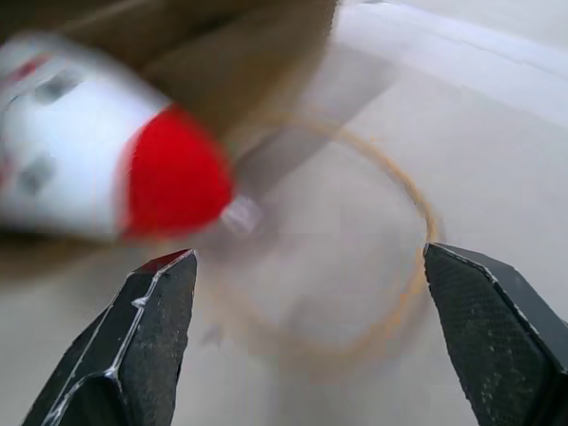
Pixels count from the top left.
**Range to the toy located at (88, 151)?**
11.3 cm

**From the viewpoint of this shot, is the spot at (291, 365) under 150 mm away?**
yes

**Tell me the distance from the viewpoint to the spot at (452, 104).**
18.4 cm

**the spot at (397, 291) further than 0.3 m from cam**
no

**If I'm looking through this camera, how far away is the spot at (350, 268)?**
14.0 cm

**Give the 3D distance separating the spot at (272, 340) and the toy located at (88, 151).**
8.6 cm

